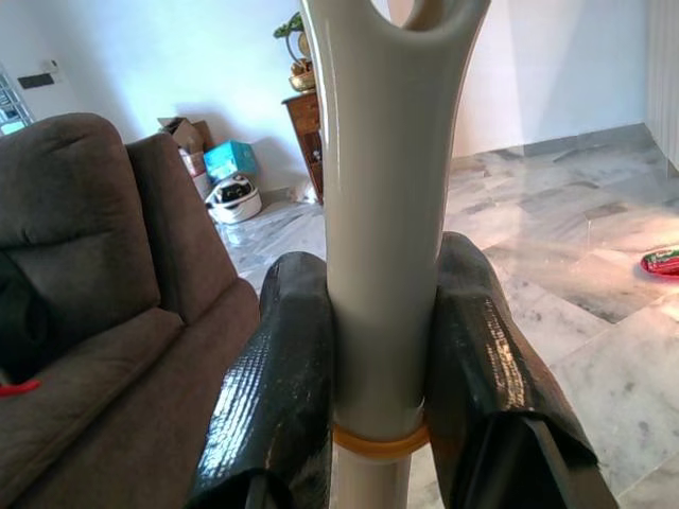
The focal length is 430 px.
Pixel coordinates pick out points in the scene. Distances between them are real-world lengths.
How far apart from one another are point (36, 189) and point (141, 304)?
10.75 inches

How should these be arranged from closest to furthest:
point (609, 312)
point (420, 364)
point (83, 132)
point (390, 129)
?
point (390, 129), point (420, 364), point (83, 132), point (609, 312)

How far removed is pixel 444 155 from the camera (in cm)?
6.8

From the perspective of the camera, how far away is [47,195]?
2.523ft

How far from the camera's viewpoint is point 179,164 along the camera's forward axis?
0.890 meters

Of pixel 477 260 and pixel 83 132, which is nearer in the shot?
pixel 477 260

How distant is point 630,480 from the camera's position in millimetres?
770

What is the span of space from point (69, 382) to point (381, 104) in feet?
2.761

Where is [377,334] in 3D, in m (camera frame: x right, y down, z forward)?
(0.006, 0.014, 0.076)

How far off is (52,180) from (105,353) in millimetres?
321

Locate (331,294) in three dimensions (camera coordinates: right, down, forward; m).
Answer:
(-0.002, 0.007, 0.077)

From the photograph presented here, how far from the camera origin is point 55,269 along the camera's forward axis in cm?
79.0

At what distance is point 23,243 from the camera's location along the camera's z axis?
0.823 m

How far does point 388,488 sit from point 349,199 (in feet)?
0.245

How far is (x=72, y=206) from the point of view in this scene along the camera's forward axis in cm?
77.2

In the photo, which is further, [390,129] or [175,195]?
[175,195]

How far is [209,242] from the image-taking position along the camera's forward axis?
0.933m

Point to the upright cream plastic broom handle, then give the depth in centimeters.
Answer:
(387, 212), 6.6 centimeters
